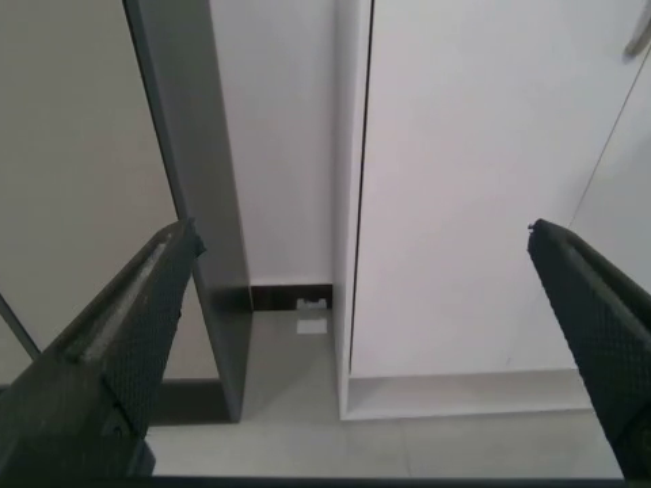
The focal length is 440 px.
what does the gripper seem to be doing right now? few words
Nothing held, jaws open facing cabinets
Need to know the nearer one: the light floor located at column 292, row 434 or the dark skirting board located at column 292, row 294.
light floor
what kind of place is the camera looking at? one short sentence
It's an indoor spot with cabinets standing on a pale floor.
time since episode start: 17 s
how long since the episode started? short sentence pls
It's been 17 s since the episode started.
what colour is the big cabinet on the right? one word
White
